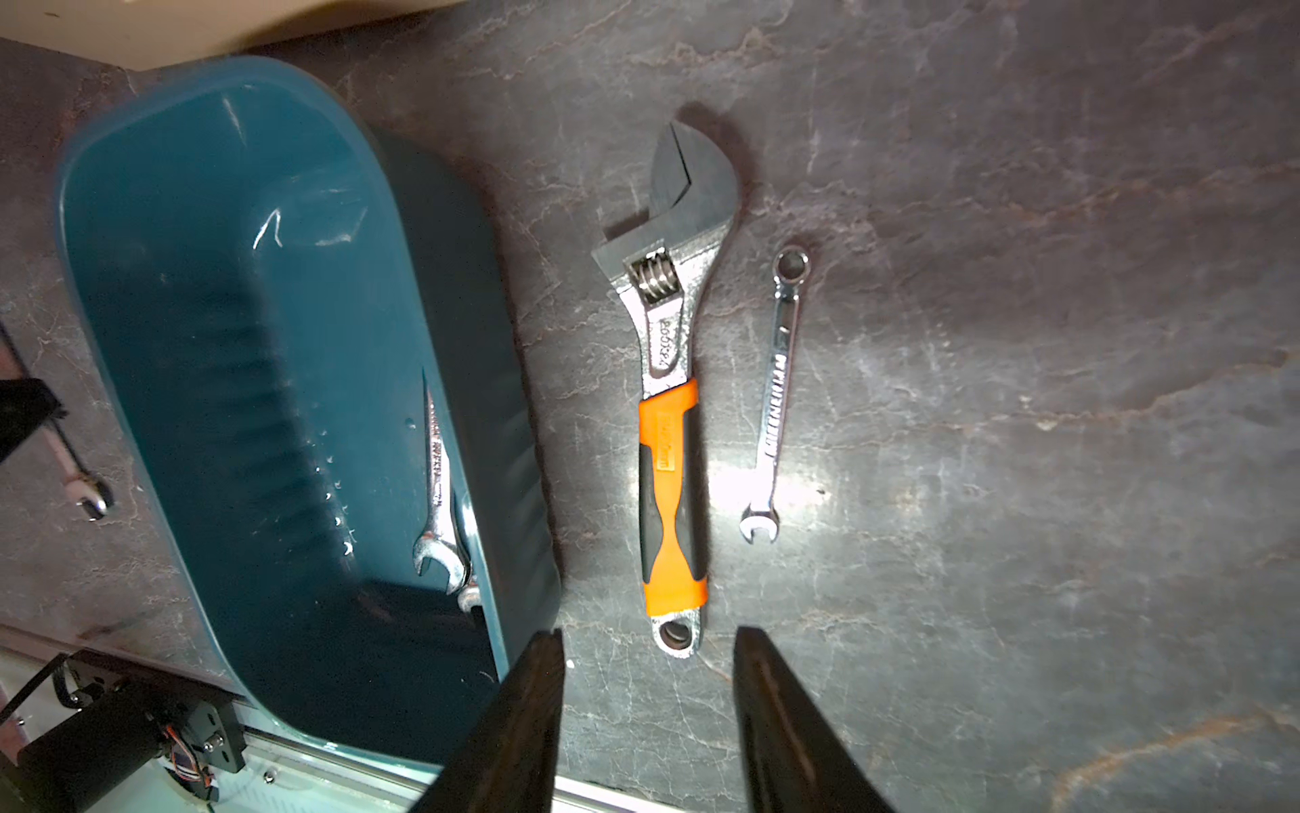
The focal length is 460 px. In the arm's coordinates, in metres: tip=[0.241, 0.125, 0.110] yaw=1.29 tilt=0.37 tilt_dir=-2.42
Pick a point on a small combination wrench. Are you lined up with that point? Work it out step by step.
Small combination wrench: at (778, 394)
Where the gripper would land: (723, 466)
Gap right in the image ≈ 0.019 m
Gap up in the image ≈ 0.032 m
Image right, in the arm's axes = (cos(yaw), sin(yaw)) = (cos(1.29), sin(1.29)) = (0.277, 0.961)
Image up, in the arm's axes = (-sin(yaw), cos(yaw)) = (-0.961, 0.277)
Move = gap right · image right + gap up · image up = 0.019 · (0.277, 0.961) + 0.032 · (-0.961, 0.277) = (-0.025, 0.027) m
Goal = tip + move = (0.241, 0.125) + (-0.025, 0.027) = (0.216, 0.152) m
Distance to move = √((-0.025)² + 0.027²) = 0.037 m
Lined up (within 0.02 m)? 0.037 ≥ 0.02, so no
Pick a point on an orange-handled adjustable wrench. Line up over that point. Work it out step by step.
Orange-handled adjustable wrench: at (668, 458)
Where the gripper would land: (723, 466)
Gap right in the image ≈ -0.020 m
Gap up in the image ≈ 0.007 m
Image right, in the arm's axes = (cos(yaw), sin(yaw)) = (cos(1.29), sin(1.29)) = (0.277, 0.961)
Image up, in the arm's axes = (-sin(yaw), cos(yaw)) = (-0.961, 0.277)
Move = gap right · image right + gap up · image up = -0.020 · (0.277, 0.961) + 0.007 · (-0.961, 0.277) = (-0.012, -0.017) m
Goal = tip + move = (0.241, 0.125) + (-0.012, -0.017) = (0.229, 0.108) m
Distance to move = √((-0.012)² + (-0.017)²) = 0.021 m
Already lined up (within 0.02 m)? 0.021 ≥ 0.02, so no
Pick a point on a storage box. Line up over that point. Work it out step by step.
Storage box: at (212, 296)
Where the gripper would land: (723, 466)
Gap right in the image ≈ -0.234 m
Gap up in the image ≈ 0.062 m
Image right, in the arm's axes = (cos(yaw), sin(yaw)) = (cos(1.29), sin(1.29)) = (0.277, 0.961)
Image up, in the arm's axes = (-sin(yaw), cos(yaw)) = (-0.961, 0.277)
Move = gap right · image right + gap up · image up = -0.234 · (0.277, 0.961) + 0.062 · (-0.961, 0.277) = (-0.124, -0.208) m
Goal = tip + move = (0.241, 0.125) + (-0.124, -0.208) = (0.117, -0.083) m
Distance to move = √((-0.124)² + (-0.208)²) = 0.242 m
Already lined up (within 0.02 m)? 0.242 ≥ 0.02, so no
